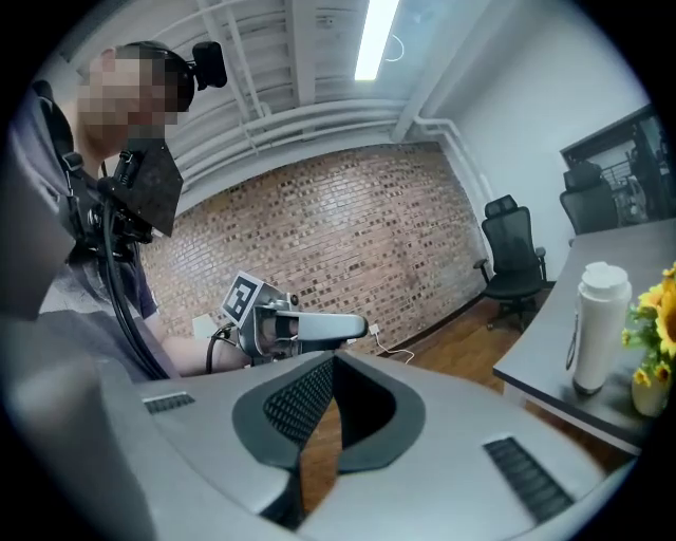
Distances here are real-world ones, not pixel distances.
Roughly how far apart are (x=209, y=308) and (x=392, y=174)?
2.528 meters

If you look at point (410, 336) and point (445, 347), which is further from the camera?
point (410, 336)

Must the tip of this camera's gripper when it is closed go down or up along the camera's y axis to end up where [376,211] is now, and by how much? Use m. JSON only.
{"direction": "up", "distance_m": 0.649}

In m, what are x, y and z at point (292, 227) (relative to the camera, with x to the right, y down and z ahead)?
(-0.445, -0.397, 1.525)

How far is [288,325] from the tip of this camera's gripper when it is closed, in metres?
0.104

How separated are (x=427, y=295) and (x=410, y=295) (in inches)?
8.74

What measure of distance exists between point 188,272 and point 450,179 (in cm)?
348.4

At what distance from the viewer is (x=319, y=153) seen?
1.585 m

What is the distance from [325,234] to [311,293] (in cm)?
59.8

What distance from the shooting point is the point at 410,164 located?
5.606ft

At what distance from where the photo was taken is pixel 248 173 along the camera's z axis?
4.900 ft

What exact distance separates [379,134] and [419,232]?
4.601ft

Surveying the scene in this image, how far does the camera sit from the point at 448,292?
1.653 meters

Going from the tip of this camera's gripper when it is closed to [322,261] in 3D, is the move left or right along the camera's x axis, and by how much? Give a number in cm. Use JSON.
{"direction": "left", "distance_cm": 13.0}

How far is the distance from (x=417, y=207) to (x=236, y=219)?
2.019m

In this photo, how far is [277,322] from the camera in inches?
7.60

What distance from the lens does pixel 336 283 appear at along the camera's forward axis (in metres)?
1.536

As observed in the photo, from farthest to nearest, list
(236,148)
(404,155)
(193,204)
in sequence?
(404,155), (193,204), (236,148)

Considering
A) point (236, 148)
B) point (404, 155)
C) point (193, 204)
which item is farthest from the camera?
point (404, 155)

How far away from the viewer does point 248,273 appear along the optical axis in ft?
4.786

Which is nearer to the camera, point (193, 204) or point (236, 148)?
point (236, 148)

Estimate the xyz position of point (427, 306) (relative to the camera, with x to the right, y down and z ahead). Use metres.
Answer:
(1.012, 0.440, 1.615)

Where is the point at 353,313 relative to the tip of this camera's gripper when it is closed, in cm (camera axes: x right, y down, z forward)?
(17.1, 39.9, 142.8)

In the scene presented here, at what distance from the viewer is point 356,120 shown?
141.1cm

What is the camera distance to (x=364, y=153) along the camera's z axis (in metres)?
1.655

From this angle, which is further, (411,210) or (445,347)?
(411,210)

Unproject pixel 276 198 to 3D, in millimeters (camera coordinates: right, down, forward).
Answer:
(-631, -726, 1526)
